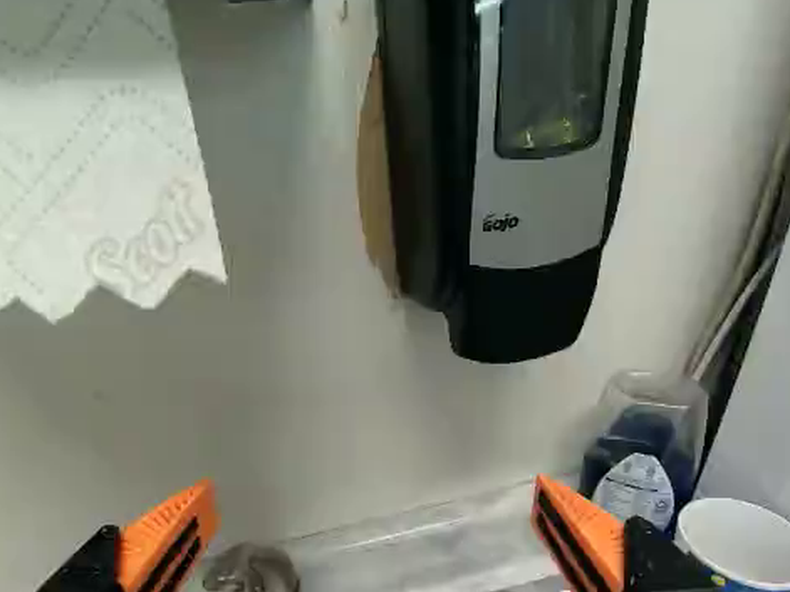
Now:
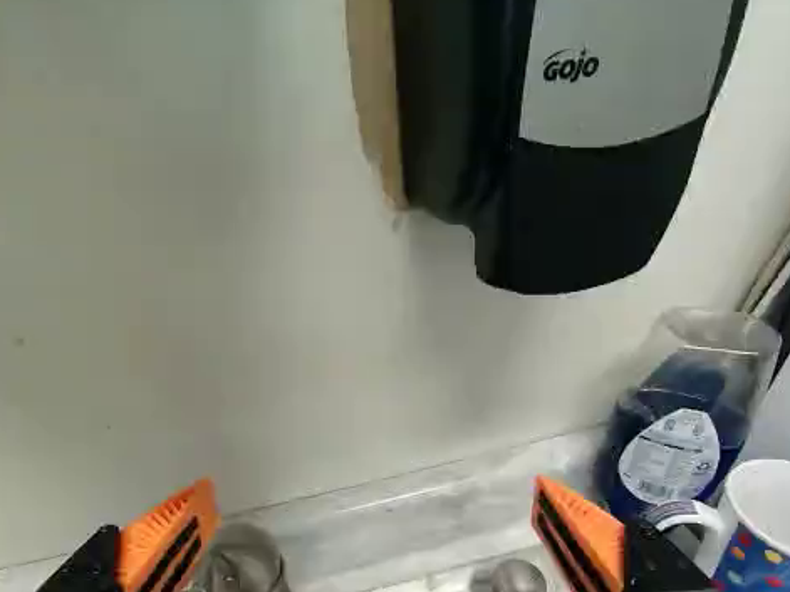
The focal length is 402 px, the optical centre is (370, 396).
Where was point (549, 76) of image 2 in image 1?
[486, 229]
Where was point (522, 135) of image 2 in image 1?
[471, 263]
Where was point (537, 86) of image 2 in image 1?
[479, 235]
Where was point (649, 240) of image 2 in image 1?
[574, 327]
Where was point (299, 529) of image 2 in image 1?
[312, 560]
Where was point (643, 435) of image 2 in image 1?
[607, 477]
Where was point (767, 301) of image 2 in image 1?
[703, 365]
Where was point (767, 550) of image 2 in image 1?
[714, 576]
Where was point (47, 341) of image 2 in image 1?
[120, 395]
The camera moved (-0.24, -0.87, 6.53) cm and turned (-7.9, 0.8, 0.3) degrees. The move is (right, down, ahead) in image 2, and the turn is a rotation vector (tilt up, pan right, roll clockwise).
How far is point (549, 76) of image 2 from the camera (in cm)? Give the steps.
Match in image 1: (486, 229)
Lens distortion: small
Corrected for the turn = (486, 229) rotated by (7.9, -0.8, -0.3) degrees = (487, 160)
Shift in y = 160 − 76 = 84 px
Pixels from centre = 160 − 396 = -236 px
Depth = (focal length × move down − pixels from centre × move ahead) ÷ shift = (402 × (-0.87) − (-236) × 6.53) ÷ 84 = (-349.74 − (-1541.08)) ÷ 84 = 1191.34 ÷ 84 = 14.2 cm
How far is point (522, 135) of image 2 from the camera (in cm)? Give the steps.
Match in image 1: (471, 263)
Lens distortion: small
Corrected for the turn = (471, 263) rotated by (7.9, -0.8, -0.3) degrees = (470, 198)
Shift in y = 198 − 135 = 63 px
Pixels from centre = 198 − 396 = -198 px
Depth = (focal length × move down − pixels from centre × move ahead) ÷ shift = (402 × (-0.87) − (-198) × 6.53) ÷ 63 = (-349.74 − (-1292.94)) ÷ 63 = 943.2 ÷ 63 = 15.0 cm
